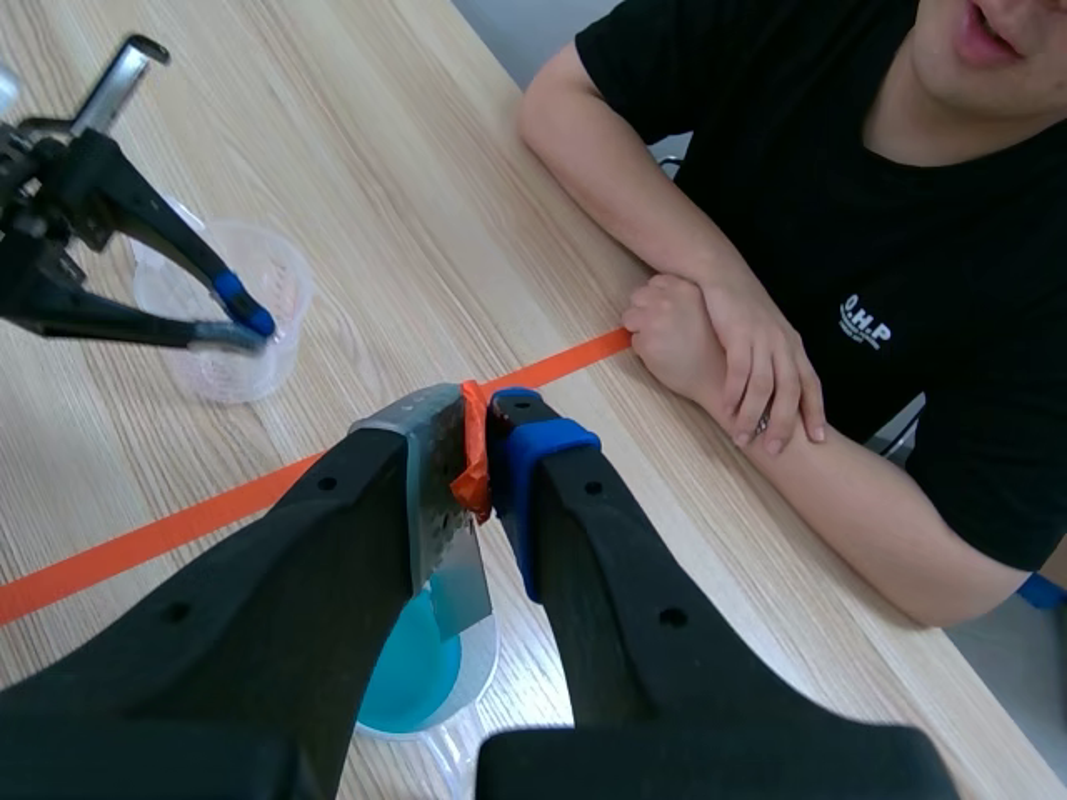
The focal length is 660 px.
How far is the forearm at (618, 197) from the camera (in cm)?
58.1
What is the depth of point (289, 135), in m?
0.557
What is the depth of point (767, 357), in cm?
51.7
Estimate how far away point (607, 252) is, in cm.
62.3
